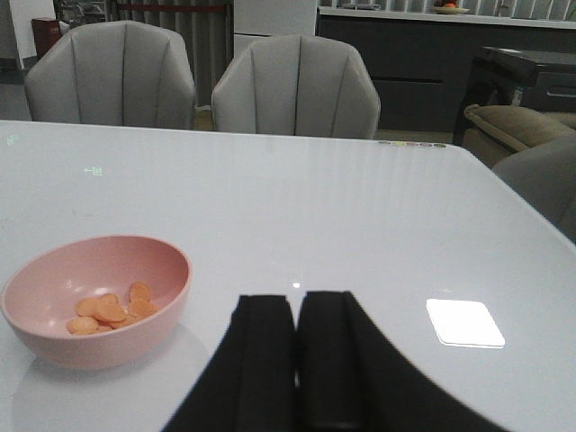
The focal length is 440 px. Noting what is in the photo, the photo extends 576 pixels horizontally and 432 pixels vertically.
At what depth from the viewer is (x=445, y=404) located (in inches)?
2.78

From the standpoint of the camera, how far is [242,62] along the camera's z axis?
1257 mm

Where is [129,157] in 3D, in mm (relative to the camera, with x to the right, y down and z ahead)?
(-264, -81, 753)

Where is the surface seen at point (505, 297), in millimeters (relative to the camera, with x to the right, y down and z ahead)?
(221, 92, 449)

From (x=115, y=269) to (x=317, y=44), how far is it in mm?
1098

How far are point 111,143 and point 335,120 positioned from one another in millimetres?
673

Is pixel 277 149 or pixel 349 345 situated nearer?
pixel 349 345

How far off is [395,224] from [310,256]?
0.481 ft

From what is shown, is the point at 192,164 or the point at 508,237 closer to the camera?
the point at 508,237

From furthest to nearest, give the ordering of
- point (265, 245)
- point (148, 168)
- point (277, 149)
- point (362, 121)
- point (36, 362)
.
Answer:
point (362, 121)
point (277, 149)
point (148, 168)
point (265, 245)
point (36, 362)

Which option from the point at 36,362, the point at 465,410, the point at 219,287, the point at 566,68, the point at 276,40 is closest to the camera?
the point at 465,410

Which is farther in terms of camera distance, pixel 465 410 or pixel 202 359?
pixel 202 359

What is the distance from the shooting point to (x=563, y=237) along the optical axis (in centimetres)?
57.5

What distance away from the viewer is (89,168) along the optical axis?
0.70 m

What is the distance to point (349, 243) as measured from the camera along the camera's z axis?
20.81 inches

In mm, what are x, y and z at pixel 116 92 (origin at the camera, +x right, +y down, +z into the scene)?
(-513, -344, 1355)

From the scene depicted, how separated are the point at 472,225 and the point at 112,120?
1.14 m

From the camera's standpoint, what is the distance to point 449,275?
18.78 inches

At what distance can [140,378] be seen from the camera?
0.33 m

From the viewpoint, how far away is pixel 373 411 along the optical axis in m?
0.07

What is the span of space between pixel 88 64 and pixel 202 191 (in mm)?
909

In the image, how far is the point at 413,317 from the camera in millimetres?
410

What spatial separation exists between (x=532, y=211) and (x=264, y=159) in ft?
1.39
